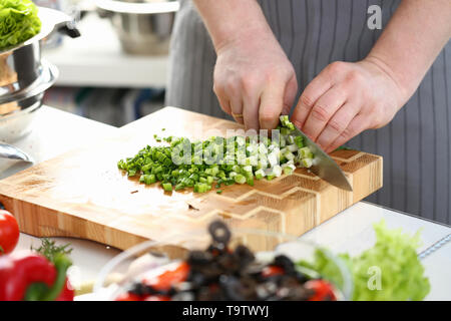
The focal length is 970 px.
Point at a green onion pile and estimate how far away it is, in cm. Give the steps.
Position in the image: (219, 159)
Edge pixels: (119, 168), (310, 149)
Size in pixels = sqrt((310 - 119)^2 + (168 - 149)^2) = 192 px
Actual size ≈ 23.6 cm
Distance = focal length * actual size / size in pixels = 970 * 23.6 / 192 = 119.2 cm
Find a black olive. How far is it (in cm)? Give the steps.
Position in the image: (219, 233)
Edge pixels: (213, 222), (226, 247)
Size in pixels = sqrt((226 - 213)^2 + (247 - 222)^2) = 28 px
Actual size ≈ 2.3 cm
Distance = focal length * actual size / size in pixels = 970 * 2.3 / 28 = 79.7 cm
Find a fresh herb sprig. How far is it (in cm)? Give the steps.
Position in the image: (52, 249)
Edge pixels: (30, 248), (71, 251)
Size in pixels = sqrt((71 - 30)^2 + (251 - 248)^2) = 41 px
Actual size ≈ 4.3 cm
Distance = focal length * actual size / size in pixels = 970 * 4.3 / 41 = 101.7 cm
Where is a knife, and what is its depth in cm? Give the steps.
Position in the image: (325, 165)
Edge pixels: (294, 124), (350, 191)
Size in pixels = sqrt((350 - 294)^2 + (191 - 124)^2) = 87 px
Actual size ≈ 10.3 cm
Distance = focal length * actual size / size in pixels = 970 * 10.3 / 87 = 114.8 cm
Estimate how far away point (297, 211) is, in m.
1.087
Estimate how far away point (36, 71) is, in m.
1.296
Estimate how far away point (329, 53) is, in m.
1.408
